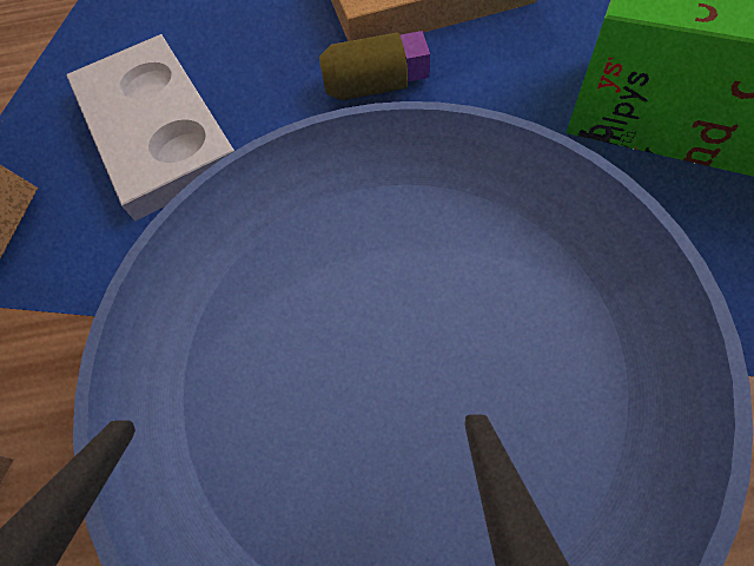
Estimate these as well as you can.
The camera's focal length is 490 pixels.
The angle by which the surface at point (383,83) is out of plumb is 2 degrees.
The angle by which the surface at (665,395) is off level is 39 degrees.
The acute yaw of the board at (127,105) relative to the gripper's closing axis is 60 degrees.
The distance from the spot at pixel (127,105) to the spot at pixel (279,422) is 6 in.
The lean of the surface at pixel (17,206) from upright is 22 degrees.
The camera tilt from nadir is 29 degrees.
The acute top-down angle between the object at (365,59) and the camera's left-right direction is 9 degrees.
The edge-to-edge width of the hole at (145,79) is 1 in.
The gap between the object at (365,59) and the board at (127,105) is 2 in.
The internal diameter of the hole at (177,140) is 1 in.
